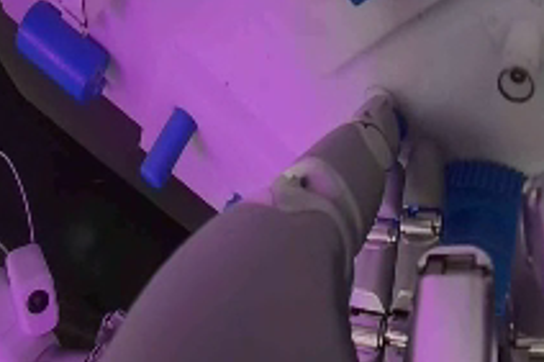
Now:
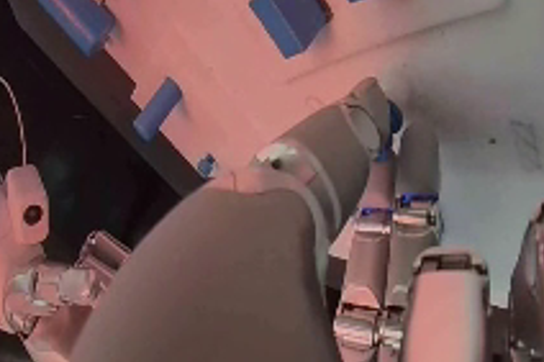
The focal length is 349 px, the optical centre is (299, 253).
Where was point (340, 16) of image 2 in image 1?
out of view
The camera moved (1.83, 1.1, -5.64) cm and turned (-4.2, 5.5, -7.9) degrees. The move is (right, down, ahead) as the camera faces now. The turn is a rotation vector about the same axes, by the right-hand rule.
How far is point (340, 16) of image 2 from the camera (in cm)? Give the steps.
In image 1: out of view, so can't triangulate
Estimated depth ~ 12.0 cm
